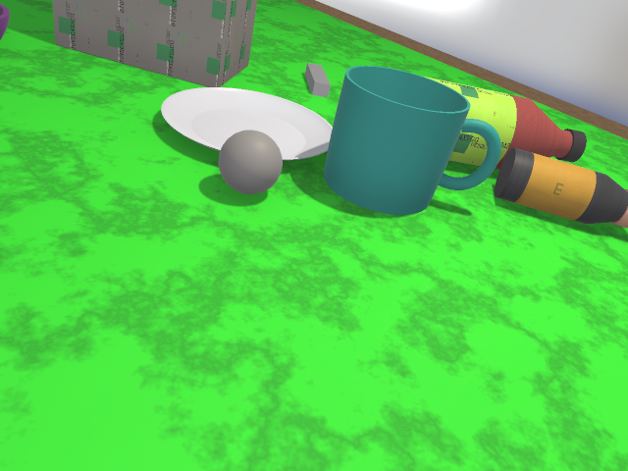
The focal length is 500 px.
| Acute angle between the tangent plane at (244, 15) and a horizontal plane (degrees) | 90° |
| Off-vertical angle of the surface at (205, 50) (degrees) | 0° |
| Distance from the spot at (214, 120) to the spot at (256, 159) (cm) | 13.6 centimeters |
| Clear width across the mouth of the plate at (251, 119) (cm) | 14.3 centimeters |
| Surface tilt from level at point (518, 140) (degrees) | 80° |
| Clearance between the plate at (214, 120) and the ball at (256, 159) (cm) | 0.6 centimeters |
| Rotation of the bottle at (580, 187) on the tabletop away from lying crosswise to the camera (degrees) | 14° |
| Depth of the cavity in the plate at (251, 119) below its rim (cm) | 1.1 centimeters |
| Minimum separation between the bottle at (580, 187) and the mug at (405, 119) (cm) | 3.3 centimeters |
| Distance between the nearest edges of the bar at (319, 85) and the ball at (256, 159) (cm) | 22.3 centimeters |
